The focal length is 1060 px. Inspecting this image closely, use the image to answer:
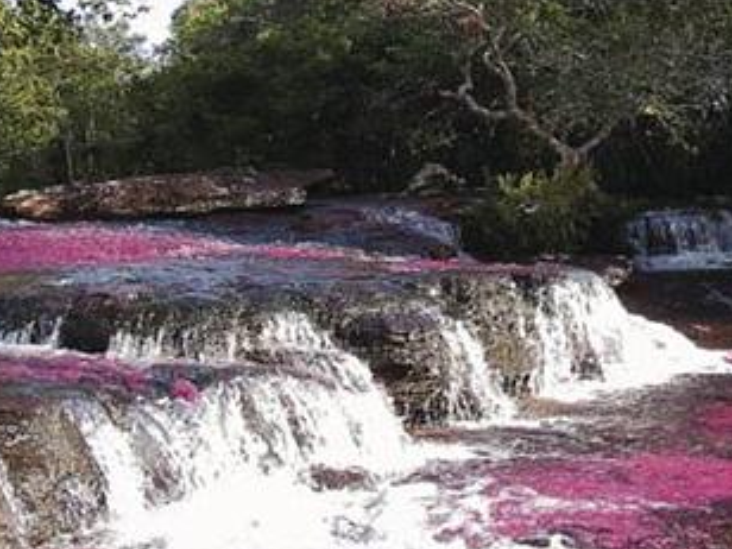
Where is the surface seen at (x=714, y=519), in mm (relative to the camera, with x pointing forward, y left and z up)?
(6625, -2220, -1564)

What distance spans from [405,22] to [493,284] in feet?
64.5

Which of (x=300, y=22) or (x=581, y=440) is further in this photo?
(x=300, y=22)

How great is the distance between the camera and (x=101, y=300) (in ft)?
36.4

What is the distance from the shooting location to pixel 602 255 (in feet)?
67.5

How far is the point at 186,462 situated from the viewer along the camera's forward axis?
7.83 metres

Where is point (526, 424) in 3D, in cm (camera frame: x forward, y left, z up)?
(973, -148, -137)

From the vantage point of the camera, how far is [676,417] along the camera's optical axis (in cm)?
951

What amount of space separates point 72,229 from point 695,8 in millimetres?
14114

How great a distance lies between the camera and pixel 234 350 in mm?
10233

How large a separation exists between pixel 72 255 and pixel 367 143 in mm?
20692

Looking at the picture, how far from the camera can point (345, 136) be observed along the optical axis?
35644mm

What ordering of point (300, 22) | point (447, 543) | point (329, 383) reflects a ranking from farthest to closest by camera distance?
point (300, 22) > point (329, 383) > point (447, 543)

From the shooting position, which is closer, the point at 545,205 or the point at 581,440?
the point at 581,440

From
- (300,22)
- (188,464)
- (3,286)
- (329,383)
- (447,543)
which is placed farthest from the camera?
(300,22)

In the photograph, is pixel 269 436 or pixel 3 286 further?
pixel 3 286

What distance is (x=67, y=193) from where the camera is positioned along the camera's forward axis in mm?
26610

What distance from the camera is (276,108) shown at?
35.6 m

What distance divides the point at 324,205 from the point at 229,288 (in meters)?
14.7

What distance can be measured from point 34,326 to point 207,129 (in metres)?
28.4

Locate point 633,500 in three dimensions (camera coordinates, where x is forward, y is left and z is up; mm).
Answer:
(7092, -1812, -1528)

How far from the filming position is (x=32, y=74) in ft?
117

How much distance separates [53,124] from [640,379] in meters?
29.7
